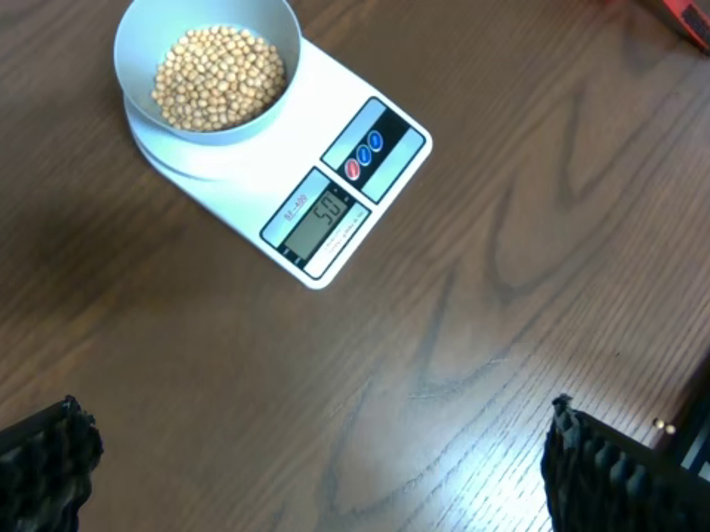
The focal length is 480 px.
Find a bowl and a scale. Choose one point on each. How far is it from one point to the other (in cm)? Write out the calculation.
Bowl: pixel (145, 52), depth ≈ 33.0 cm
Scale: pixel (299, 185), depth ≈ 35.6 cm
Offset in the image plane ≈ 13.7 cm
Depth offset = 35.6 - 33.0 = 2.6 cm
Total distance = √(offset in the image plane² + depth offset²) = √(13.7² + 2.6²) = 13.9 cm
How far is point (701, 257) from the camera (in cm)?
38.1
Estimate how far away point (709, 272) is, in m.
0.379
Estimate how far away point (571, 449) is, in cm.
9.0
